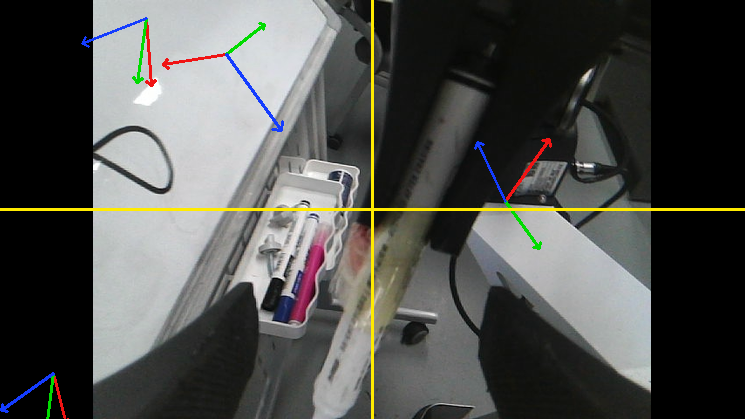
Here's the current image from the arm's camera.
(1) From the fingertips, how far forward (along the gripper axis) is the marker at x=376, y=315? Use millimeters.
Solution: 20mm
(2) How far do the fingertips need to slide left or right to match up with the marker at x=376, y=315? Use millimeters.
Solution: 2mm right
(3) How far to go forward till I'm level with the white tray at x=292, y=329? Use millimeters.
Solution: 243mm
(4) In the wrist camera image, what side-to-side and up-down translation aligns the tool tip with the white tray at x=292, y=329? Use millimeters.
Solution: 73mm left, 194mm down
